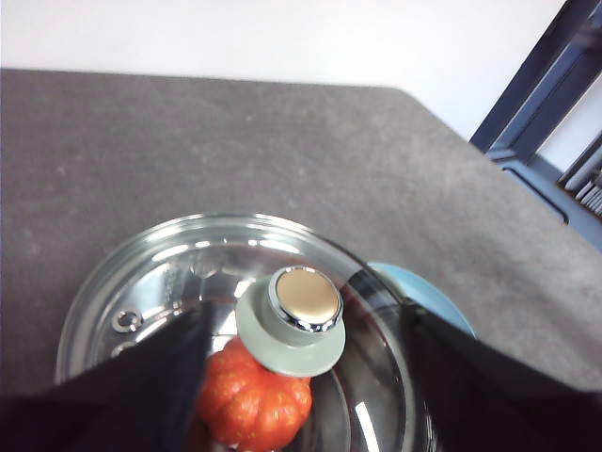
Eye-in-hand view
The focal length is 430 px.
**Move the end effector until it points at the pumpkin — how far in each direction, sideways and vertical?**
1.3 in left, 5.1 in down

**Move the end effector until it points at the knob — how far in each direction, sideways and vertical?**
0.1 in left, 2.1 in down

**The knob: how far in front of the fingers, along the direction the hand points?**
3.3 in

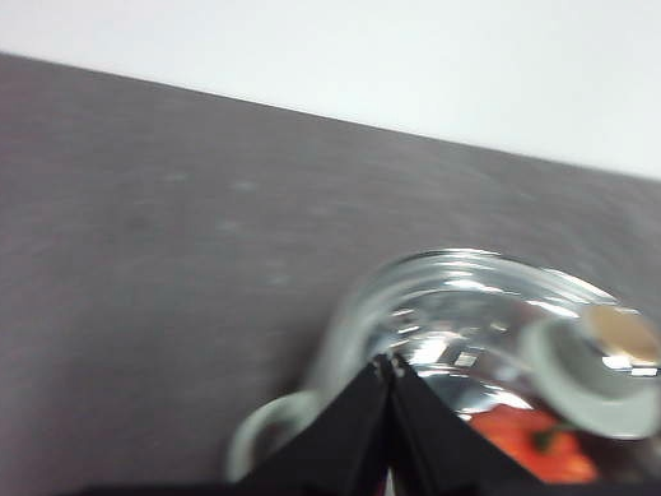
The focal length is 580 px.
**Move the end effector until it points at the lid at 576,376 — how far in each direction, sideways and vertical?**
3.2 in right, 2.6 in down

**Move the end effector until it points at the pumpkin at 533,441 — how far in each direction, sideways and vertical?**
3.1 in right, 5.2 in down

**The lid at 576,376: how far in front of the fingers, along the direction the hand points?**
4.1 in

